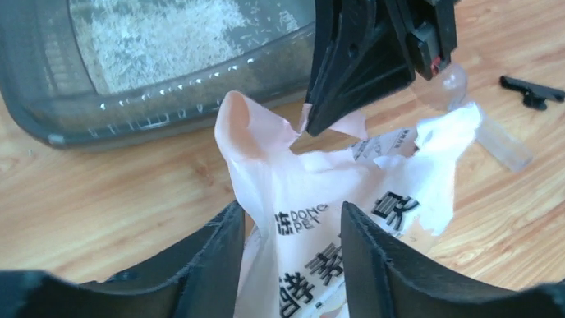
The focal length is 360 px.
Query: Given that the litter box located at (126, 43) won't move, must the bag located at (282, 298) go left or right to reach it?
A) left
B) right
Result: A
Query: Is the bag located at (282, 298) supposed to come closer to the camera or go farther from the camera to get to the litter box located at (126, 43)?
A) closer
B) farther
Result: B
